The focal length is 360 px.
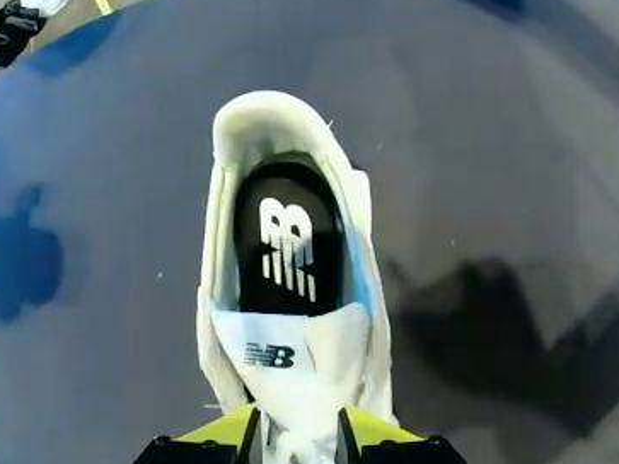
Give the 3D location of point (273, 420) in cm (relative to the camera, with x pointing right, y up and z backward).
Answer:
(-1.3, -6.9, -12.0)

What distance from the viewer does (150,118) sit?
27.3cm

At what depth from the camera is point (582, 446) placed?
0.193 metres

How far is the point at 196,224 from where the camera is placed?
0.252 meters

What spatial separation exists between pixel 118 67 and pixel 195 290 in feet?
0.767

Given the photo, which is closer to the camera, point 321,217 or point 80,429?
point 321,217

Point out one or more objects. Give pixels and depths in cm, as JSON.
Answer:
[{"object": "shoe tongue", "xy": [282, 394], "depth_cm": 11.9}]

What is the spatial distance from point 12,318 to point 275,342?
31.1cm

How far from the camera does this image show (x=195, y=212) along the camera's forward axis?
0.833 ft

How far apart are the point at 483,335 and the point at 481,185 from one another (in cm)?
10.6

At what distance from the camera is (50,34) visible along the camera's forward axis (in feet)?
4.452

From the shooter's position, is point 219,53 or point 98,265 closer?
point 98,265

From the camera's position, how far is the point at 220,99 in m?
0.269

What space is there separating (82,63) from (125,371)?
0.311m

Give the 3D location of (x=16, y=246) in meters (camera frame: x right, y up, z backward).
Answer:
(-0.287, -0.005, -0.268)

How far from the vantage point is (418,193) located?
0.242m

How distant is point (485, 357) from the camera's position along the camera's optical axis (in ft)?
0.714
